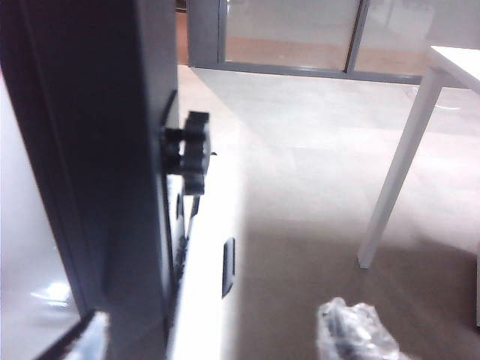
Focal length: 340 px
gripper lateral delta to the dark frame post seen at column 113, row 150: 2.0cm to the left
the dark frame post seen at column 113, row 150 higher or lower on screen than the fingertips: higher
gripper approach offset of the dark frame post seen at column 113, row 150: 0.6cm
